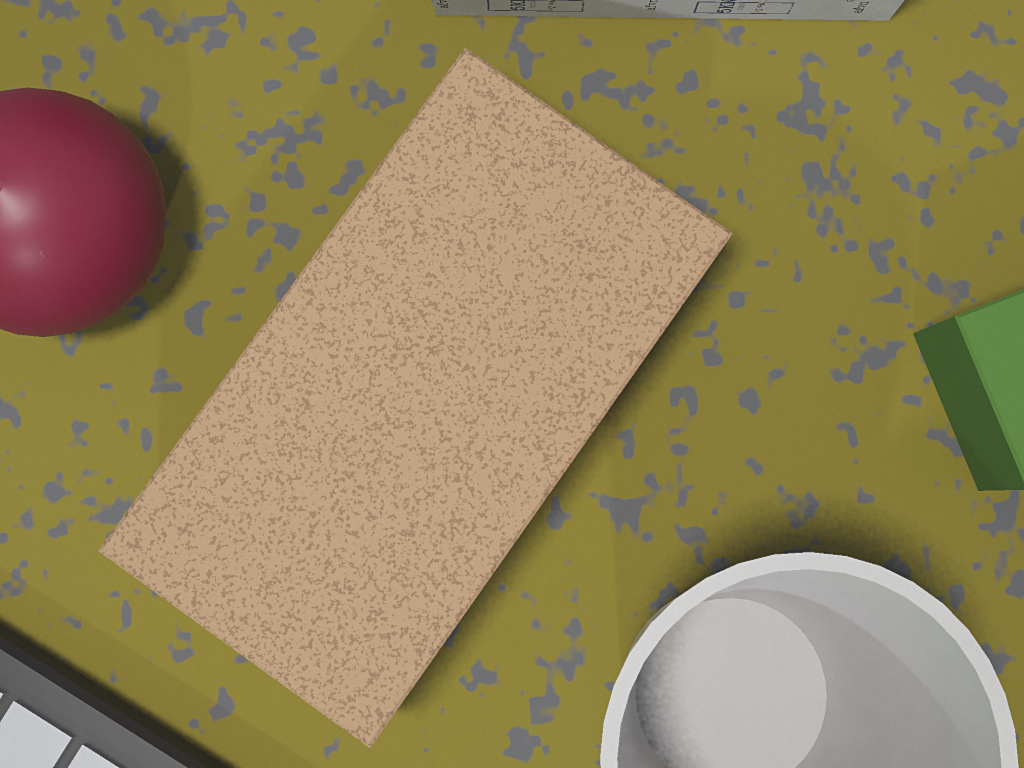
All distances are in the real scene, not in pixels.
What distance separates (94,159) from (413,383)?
0.085 meters

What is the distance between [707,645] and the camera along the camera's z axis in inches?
13.56

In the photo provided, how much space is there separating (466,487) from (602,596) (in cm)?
6.7

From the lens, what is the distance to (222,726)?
347 millimetres

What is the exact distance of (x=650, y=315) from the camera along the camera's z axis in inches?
11.91

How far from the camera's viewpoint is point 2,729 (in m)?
0.330

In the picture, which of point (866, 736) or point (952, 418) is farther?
point (952, 418)

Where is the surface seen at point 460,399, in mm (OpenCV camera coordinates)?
(-11, 3, 301)

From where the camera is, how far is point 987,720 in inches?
10.14

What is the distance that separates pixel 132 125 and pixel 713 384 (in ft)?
0.524

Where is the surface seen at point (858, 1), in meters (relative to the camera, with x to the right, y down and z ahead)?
(0.085, -0.093, 0.347)

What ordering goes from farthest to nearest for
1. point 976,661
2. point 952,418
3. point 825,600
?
1. point 952,418
2. point 825,600
3. point 976,661

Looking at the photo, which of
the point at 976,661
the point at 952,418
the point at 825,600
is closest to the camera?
the point at 976,661

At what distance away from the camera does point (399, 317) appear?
0.992ft

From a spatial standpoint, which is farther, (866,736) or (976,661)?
(866,736)

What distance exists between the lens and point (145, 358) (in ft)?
1.162

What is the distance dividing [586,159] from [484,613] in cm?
11.5

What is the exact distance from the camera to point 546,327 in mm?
302

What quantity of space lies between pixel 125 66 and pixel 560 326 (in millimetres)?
140

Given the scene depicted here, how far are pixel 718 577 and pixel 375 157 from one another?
15.5 centimetres

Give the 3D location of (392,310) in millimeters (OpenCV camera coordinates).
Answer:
(-25, -16, 302)

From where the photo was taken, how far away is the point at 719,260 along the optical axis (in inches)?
14.03
